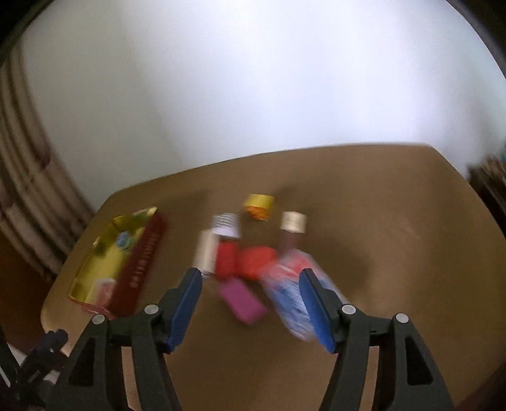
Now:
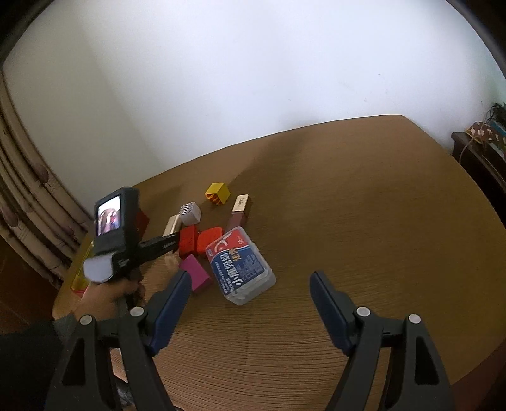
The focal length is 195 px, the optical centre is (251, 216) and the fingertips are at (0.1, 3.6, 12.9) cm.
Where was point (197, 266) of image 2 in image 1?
[244, 291]
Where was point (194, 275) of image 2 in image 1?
[241, 301]
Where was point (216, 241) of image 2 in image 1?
[269, 264]
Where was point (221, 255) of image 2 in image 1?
[281, 282]
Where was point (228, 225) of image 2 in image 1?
[281, 246]
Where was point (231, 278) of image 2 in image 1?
[296, 310]
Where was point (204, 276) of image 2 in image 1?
[255, 304]
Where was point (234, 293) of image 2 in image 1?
[301, 328]
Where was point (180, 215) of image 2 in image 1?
[217, 227]
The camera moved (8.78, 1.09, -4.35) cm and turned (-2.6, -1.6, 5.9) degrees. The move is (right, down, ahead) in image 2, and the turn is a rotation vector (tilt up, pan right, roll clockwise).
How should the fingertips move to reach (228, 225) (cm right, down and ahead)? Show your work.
Match in image 1: (281, 246)
Lens distortion: small
Corrected for the turn = (281, 246) rotated by (2.6, 1.6, -5.9) degrees = (289, 234)
Shift in x = 289 - 228 = 61 px
Pixels from centre = 289 - 251 = 38 px
Depth = (focal length × move right - pixels from centre × move ahead) / shift = (195 × 8.78 - 38 × (-4.35)) / 61 = (1712.1 - (-165.3)) / 61 = 1877.4 / 61 = 30.8 cm
Right of the camera = (x - centre x) × depth / focal length = (228 - 251) × 30.8 / 195 = -3.6 cm
Down from the camera = (y - centre y) × depth / focal length = (225 - 216) × 30.8 / 195 = 1.4 cm
From the fingertips = (right, down, depth) - fingertips = (-3.6, 1.4, 30.8) - (0.1, 3.6, 12.9) = (-3.7, -2.2, 17.9) cm
Between the fingers? no
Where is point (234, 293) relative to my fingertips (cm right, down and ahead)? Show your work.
Match in image 1: (301, 328)
Lens distortion: too large to triangulate
Estimated depth ≈ 21.0 cm
Right of the camera ≈ -1.9 cm
Down from the camera ≈ 8.9 cm
From the fingertips = (right, down, depth) - fingertips = (-1.9, 8.9, 21.0) - (0.1, 3.6, 12.9) = (-2.0, 5.3, 8.1) cm
Between the fingers? no
